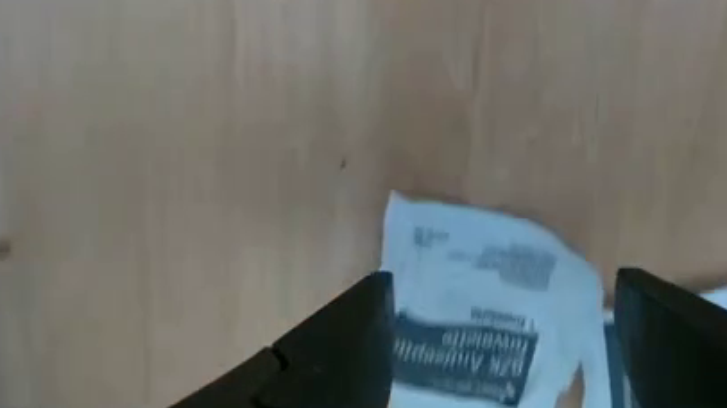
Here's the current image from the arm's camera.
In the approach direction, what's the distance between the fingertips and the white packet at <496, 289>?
0.5 inches.
